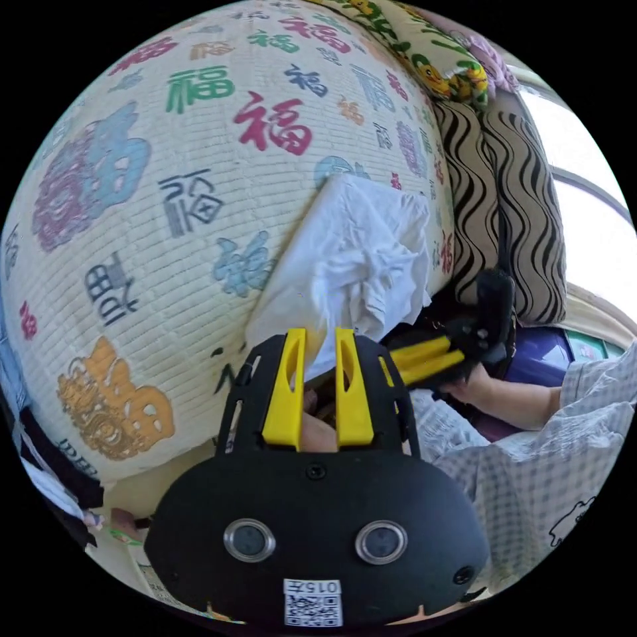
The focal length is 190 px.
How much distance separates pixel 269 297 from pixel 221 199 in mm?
125

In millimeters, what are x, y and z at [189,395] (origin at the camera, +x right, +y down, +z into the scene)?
(-168, 89, 189)

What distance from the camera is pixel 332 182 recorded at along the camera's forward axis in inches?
8.33

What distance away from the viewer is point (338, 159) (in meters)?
0.216

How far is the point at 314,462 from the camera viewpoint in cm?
4.8

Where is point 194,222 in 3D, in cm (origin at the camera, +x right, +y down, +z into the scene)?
(-12.9, -10.3, 14.4)

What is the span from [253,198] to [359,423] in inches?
8.98

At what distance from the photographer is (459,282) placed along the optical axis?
0.731 metres

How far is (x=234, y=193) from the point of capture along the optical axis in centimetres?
15.7

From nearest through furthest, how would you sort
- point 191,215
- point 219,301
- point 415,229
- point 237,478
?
point 237,478 → point 191,215 → point 219,301 → point 415,229

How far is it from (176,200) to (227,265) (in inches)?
3.59

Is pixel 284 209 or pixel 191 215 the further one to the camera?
pixel 284 209

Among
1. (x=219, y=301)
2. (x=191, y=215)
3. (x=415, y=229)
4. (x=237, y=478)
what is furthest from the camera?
(x=415, y=229)

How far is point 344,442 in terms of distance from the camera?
0.060 metres

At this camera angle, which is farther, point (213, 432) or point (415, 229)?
point (415, 229)

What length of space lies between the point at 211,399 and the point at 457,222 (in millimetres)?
998

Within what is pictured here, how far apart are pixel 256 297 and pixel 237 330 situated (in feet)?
0.153

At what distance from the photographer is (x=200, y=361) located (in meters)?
0.190

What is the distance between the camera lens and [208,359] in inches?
7.78

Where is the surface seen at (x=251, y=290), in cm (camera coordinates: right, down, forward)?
(-8.4, -4.0, 21.0)

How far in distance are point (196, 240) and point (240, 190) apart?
0.072 metres

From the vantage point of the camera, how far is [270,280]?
218mm
